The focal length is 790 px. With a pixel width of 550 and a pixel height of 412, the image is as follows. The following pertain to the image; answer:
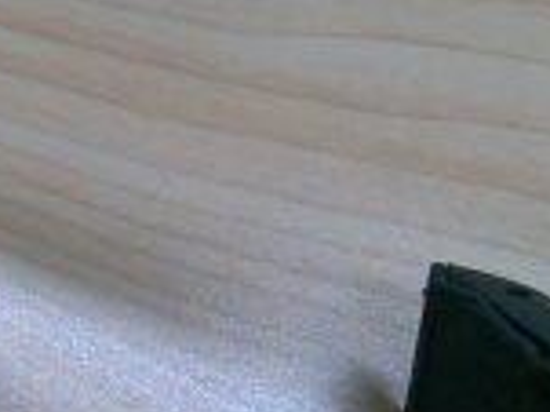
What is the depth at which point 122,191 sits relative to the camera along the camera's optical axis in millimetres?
122

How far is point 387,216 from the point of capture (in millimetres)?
129

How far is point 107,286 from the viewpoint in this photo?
0.112m

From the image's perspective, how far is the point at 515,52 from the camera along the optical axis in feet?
0.507

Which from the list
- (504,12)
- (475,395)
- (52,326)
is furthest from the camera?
(504,12)

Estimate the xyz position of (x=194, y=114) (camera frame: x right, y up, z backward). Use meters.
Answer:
(-0.013, 0.015, -0.133)

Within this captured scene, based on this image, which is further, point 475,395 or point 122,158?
point 122,158

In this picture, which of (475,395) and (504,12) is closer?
(475,395)

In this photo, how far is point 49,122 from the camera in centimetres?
12.6

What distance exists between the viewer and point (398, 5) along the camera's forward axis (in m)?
0.156

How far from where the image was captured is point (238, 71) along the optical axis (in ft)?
0.458

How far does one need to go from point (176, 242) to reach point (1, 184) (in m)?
0.029

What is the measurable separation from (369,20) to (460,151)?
3.0cm

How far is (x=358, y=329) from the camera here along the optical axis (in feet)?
0.384

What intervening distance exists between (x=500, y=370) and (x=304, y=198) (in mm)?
52

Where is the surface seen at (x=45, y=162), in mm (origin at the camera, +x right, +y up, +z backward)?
(-36, 7, -122)

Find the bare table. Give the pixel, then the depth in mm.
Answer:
(78, 125), 127 mm

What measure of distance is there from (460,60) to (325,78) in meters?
0.024
